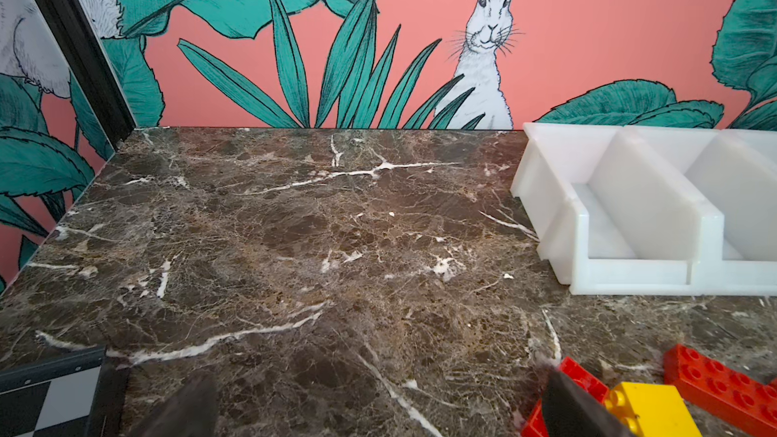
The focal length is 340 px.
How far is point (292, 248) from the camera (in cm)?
34.4
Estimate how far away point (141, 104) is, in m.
0.495
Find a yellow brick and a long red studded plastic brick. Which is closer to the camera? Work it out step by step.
Yellow brick: pixel (649, 407), depth ≈ 22.8 cm
Long red studded plastic brick: pixel (712, 386), depth ≈ 25.1 cm
Compare the depths: 22.8 < 25.1
Answer: yellow brick
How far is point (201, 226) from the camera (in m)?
0.359
